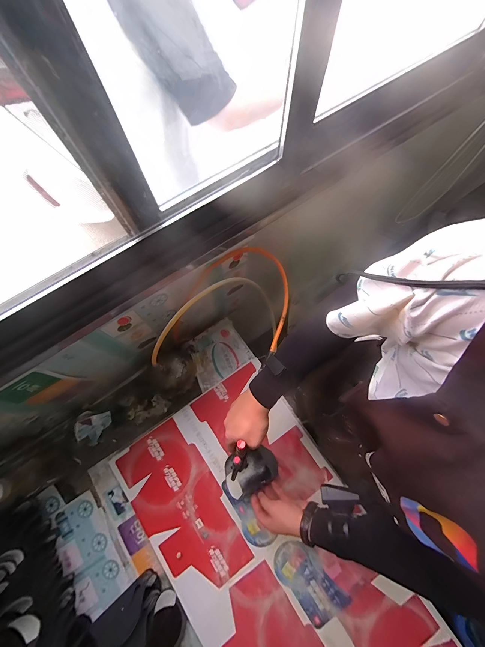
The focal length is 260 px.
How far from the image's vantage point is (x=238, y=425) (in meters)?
0.468

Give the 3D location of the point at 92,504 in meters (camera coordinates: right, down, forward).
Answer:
(-0.384, 0.465, 0.664)

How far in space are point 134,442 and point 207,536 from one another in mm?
294

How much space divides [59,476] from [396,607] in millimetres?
880

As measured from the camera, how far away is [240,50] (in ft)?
1.892

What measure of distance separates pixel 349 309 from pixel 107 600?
86.3cm

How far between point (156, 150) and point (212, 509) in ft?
3.231

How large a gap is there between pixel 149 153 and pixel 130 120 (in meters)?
0.082

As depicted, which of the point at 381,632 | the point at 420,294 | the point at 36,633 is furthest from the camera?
the point at 381,632

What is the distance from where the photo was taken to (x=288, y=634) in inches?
23.52

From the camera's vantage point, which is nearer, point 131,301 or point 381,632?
point 131,301

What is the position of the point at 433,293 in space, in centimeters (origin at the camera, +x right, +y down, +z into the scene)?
(13.4, -2.1, 18.4)

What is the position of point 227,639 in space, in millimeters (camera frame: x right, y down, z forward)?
(-35, 727, 596)

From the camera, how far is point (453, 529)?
0.818 feet

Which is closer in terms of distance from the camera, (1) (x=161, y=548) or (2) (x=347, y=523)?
(2) (x=347, y=523)

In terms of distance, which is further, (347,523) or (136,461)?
(136,461)

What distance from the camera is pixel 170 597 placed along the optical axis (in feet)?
1.973

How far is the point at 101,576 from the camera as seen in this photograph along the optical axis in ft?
2.033

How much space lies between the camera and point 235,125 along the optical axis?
2.275 feet

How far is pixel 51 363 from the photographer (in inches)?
18.45

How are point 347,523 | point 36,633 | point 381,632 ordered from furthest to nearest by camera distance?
point 381,632
point 36,633
point 347,523

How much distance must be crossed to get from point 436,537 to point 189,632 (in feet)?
2.167

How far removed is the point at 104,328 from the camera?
19.00 inches
